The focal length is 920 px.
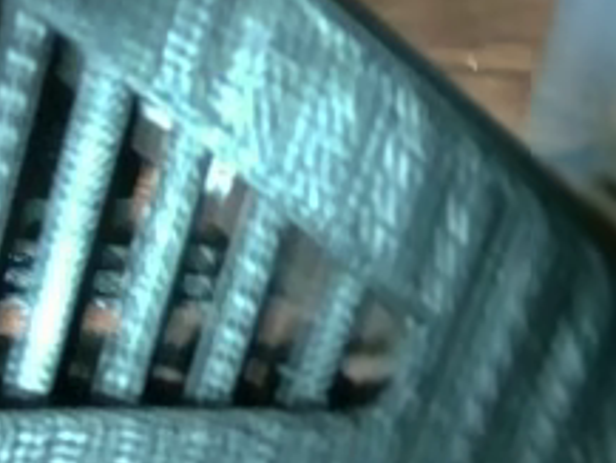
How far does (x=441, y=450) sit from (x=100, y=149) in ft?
0.079

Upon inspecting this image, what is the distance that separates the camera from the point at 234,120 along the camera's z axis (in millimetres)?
47

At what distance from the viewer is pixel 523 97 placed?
0.696ft

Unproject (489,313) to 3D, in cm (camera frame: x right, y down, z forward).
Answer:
(1.0, 0.4, 4.9)

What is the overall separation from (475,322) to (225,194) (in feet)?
0.049

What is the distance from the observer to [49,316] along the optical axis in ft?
0.164

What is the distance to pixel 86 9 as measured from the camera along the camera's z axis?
45mm

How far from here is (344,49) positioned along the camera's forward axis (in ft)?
0.152

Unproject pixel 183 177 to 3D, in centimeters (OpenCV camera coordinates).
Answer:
(-0.6, -0.3, 4.8)

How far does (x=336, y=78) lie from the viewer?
4.6 cm

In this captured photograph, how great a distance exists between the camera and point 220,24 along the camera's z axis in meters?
0.046

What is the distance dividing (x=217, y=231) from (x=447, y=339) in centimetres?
1.3

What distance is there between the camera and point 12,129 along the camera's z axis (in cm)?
4.7

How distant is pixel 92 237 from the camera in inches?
1.92

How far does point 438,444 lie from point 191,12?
0.026 metres

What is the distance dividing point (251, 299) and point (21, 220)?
1.3 centimetres

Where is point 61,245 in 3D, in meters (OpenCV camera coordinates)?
(-0.013, 0.001, 0.049)
